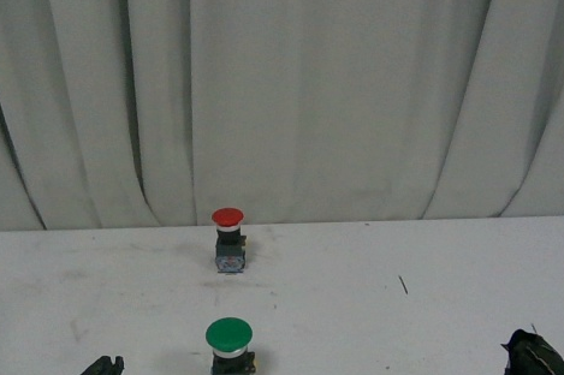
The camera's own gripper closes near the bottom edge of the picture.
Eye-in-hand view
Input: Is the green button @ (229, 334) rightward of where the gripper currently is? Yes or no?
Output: No.
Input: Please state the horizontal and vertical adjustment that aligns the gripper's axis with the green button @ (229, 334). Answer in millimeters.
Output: 30 left, then 184 down
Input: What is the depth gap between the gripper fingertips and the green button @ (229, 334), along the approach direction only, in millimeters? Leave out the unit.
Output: 227
